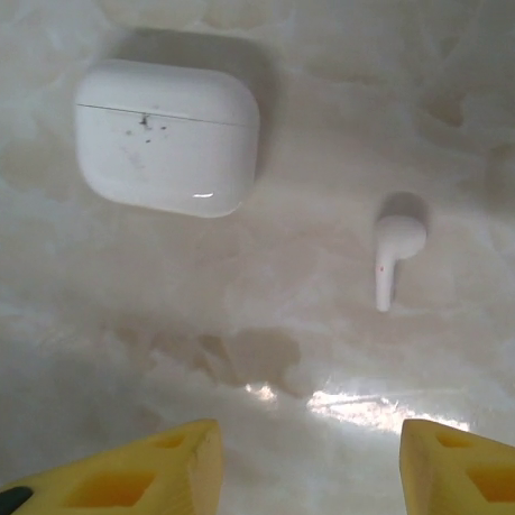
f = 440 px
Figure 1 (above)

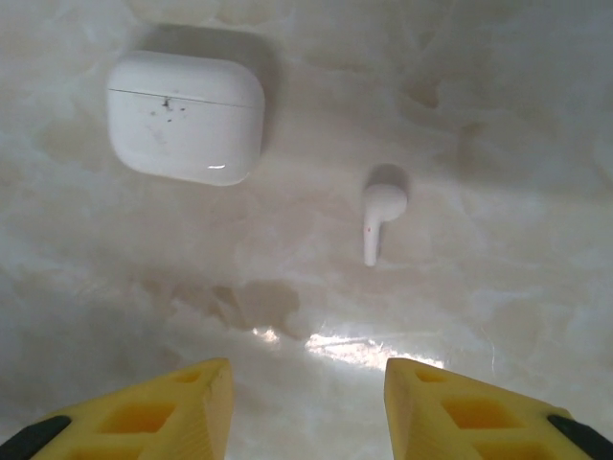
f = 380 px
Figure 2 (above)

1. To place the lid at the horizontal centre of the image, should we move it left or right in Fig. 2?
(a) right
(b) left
a
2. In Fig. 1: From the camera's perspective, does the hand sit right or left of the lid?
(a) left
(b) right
b
